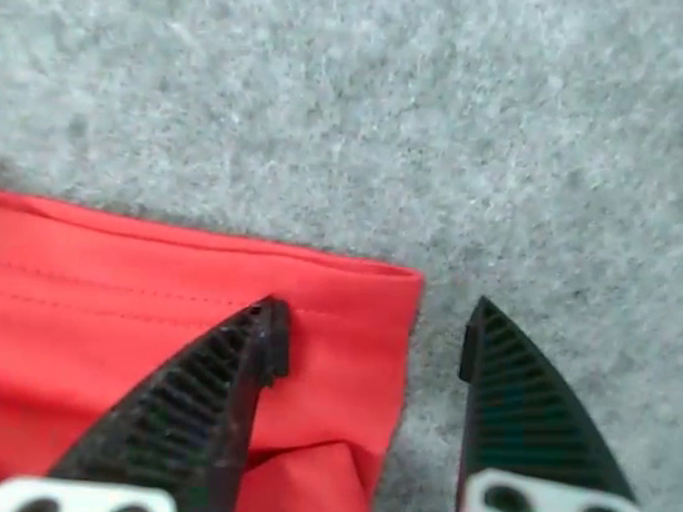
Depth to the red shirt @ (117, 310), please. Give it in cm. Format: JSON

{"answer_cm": 12.2}

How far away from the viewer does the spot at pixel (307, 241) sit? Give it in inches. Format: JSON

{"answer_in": 4.8}

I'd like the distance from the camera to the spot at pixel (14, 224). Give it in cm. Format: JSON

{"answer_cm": 11.6}

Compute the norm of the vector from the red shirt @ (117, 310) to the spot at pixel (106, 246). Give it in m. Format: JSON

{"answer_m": 0.014}

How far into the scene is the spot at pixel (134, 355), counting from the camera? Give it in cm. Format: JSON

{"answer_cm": 12.4}

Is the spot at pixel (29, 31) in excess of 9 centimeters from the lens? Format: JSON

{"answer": true}

